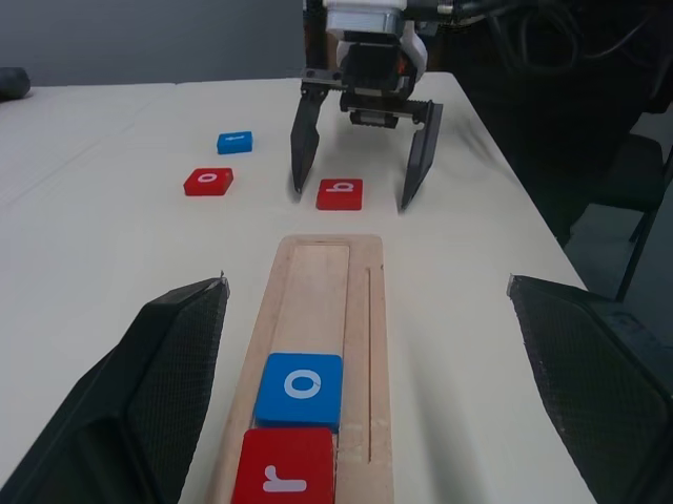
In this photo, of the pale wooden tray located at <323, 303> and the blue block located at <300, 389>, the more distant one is the pale wooden tray.
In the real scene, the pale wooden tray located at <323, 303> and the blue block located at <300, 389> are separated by 5.3 cm, point to point.
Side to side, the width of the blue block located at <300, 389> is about 3.0 cm.
